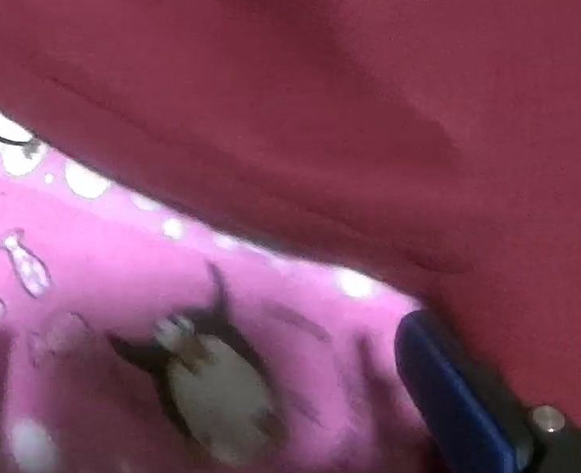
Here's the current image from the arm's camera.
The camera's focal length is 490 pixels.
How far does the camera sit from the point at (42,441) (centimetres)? 11.4 centimetres
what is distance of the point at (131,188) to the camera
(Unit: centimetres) 15.4 centimetres
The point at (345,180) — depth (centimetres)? 14.4 centimetres
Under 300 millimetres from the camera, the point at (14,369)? yep
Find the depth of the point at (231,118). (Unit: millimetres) 144 millimetres
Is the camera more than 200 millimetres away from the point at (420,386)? nope
